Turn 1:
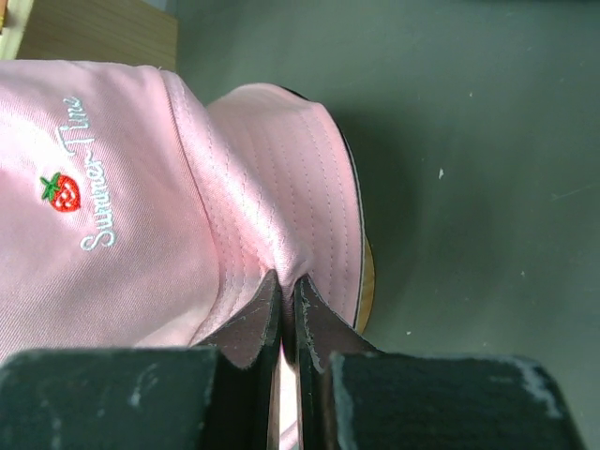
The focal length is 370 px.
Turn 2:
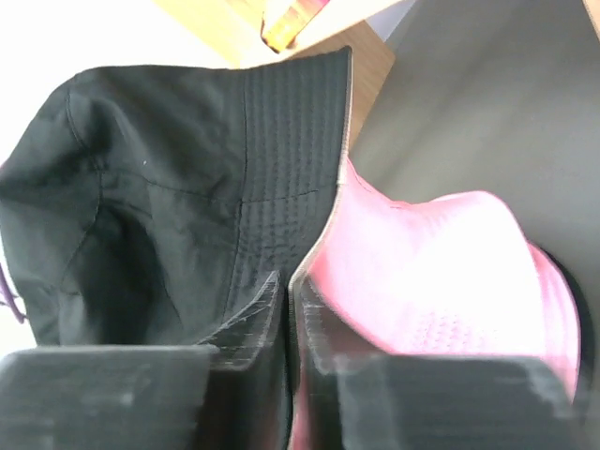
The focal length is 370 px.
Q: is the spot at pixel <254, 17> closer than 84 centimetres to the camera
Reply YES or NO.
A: YES.
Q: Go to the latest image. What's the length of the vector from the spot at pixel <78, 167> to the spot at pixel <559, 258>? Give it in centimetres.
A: 33.7 centimetres.
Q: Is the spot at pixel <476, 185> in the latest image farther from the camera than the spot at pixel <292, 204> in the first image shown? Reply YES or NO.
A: YES.
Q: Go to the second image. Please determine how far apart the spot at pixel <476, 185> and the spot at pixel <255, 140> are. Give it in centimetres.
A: 30.1 centimetres.
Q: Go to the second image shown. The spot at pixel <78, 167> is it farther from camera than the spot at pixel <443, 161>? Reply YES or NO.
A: NO.
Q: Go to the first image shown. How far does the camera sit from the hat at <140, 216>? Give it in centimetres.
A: 13.7 centimetres.
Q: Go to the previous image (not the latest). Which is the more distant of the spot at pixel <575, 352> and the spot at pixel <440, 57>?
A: The spot at pixel <440, 57>.
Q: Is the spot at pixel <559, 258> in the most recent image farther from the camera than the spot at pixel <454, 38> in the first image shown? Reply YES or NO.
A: YES.
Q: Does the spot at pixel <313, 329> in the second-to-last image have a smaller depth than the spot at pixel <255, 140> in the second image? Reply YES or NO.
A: YES.
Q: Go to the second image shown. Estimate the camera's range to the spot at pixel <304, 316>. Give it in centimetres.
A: 9.6 centimetres.
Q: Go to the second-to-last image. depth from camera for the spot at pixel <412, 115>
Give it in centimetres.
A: 26.3 centimetres.
